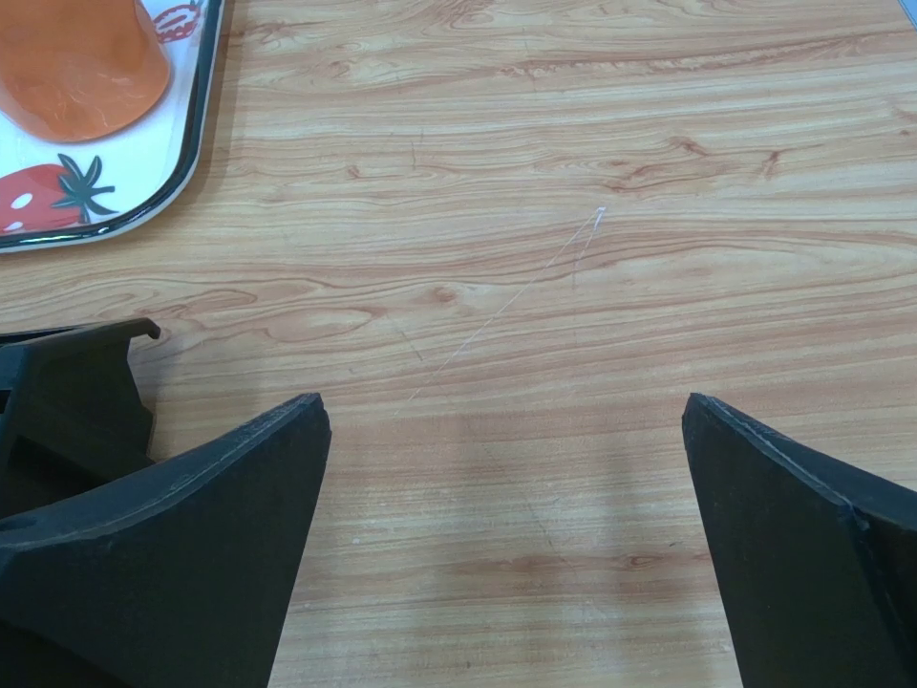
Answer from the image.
Looking at the picture, are the fingertips to the right or to the left of the strawberry tray located at (7, 192)? right
Work out the camera-relative left/right, up/down and forward/back move that takes the strawberry tray located at (7, 192) to the spot where the orange cup located at (62, 60) is. 0.044 meters to the right; 0.052 meters up; 0.024 meters back
